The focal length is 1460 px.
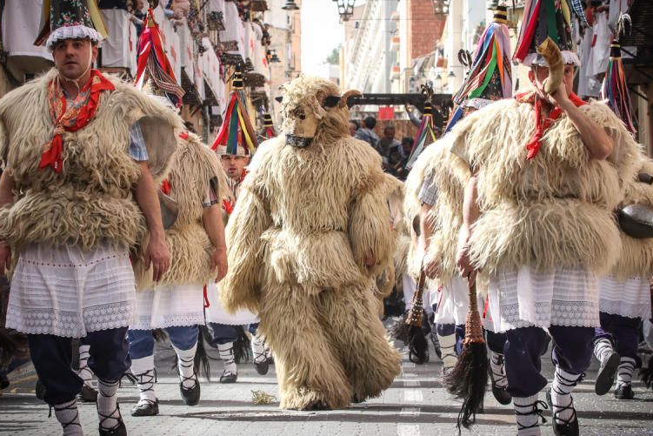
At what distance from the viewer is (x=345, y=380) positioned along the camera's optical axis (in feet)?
32.5

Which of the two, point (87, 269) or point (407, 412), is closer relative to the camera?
point (87, 269)

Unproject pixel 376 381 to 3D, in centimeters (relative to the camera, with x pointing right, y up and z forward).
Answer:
(34, -111, 994)

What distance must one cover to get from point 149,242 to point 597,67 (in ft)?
65.0

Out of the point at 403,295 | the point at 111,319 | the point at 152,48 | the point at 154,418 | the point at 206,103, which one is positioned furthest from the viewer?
the point at 206,103

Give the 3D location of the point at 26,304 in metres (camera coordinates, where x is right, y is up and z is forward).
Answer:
(-1.46, -0.42, 7.07)

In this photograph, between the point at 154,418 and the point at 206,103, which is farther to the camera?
the point at 206,103

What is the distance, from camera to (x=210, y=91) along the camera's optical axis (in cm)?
4568

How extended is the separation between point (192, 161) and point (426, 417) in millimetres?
2626

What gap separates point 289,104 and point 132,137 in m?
3.00

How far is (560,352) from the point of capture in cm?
738

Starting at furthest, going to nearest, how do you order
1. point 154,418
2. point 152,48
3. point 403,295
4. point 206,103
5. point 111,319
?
point 206,103
point 403,295
point 152,48
point 154,418
point 111,319

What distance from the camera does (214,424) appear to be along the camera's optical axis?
8951 millimetres

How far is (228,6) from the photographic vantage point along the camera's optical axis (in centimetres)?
4953

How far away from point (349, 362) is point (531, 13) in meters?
2.97

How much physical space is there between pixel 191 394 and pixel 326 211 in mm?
1643

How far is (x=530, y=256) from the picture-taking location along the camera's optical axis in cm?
720

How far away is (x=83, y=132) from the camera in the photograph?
7129 mm

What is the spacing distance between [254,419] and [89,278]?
2345 mm

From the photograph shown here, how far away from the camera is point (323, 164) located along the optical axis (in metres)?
10.1

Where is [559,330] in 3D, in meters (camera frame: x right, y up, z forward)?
(1.16, -0.56, 7.28)

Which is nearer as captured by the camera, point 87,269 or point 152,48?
point 87,269

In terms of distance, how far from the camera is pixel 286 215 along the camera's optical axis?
1020 centimetres
